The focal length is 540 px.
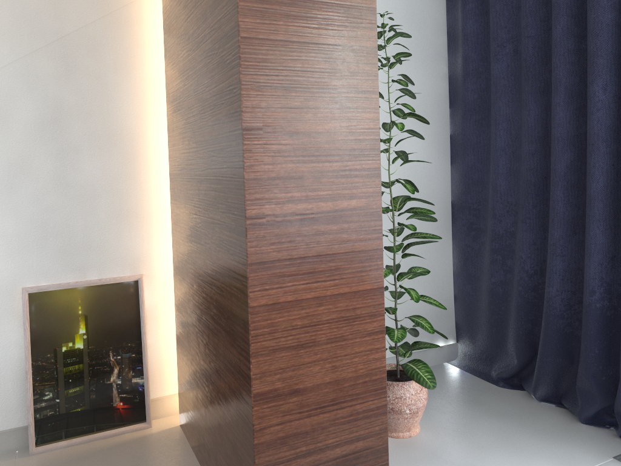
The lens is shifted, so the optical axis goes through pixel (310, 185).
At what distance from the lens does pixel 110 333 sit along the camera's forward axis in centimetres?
242

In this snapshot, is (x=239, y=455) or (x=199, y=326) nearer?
(x=239, y=455)

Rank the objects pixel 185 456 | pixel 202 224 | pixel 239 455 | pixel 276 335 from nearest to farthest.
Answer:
pixel 276 335
pixel 239 455
pixel 202 224
pixel 185 456

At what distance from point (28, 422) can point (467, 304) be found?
226 cm

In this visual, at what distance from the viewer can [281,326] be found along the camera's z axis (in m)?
1.55

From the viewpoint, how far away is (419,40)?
3027 mm

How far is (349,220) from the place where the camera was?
1.65 m

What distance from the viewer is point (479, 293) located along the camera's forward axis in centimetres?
300

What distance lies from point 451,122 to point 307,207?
1796mm

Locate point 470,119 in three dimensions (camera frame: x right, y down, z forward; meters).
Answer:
(0.88, -0.36, 2.95)

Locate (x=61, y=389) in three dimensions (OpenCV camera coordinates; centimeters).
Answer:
(-108, 89, 232)

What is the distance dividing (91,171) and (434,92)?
6.18ft

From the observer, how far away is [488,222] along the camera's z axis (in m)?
2.88

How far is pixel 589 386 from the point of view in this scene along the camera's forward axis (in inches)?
92.2

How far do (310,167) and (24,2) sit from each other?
1571 millimetres

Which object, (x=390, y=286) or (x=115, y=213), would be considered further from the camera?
(x=390, y=286)

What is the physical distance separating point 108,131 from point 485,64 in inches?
77.3

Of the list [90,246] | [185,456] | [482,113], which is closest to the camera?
[185,456]

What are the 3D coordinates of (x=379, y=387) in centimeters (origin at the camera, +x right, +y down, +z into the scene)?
(22, 64, 171)

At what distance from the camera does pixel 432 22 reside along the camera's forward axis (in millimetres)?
3062

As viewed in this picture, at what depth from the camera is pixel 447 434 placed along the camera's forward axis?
2.31 metres

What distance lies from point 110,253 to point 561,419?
2175mm

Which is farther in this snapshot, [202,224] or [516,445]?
[516,445]
